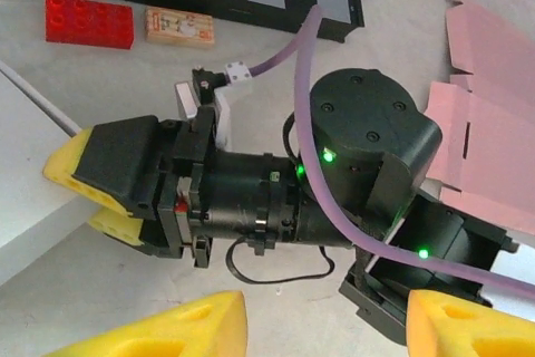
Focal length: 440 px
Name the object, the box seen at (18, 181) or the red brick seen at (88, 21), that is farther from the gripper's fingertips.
the red brick
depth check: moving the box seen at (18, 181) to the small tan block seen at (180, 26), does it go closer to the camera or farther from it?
farther
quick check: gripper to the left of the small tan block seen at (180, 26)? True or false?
false
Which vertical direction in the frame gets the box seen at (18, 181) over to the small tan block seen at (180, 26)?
up
